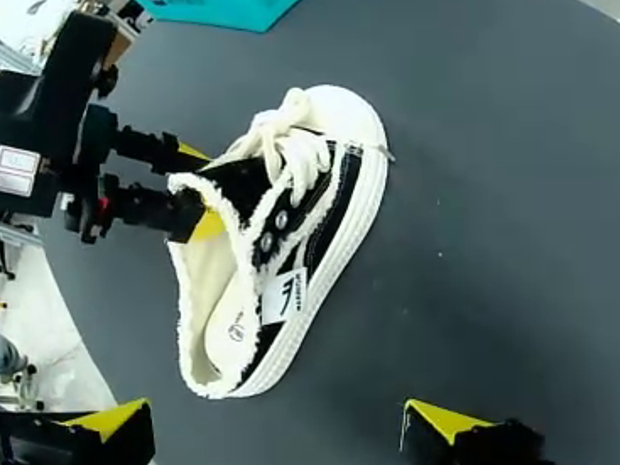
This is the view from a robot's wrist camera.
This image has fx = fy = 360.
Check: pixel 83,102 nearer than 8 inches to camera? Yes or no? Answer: Yes.
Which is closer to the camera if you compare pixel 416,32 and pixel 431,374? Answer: Pixel 431,374.
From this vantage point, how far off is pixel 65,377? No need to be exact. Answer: ~58 inches.
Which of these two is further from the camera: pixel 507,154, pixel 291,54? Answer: Pixel 291,54.
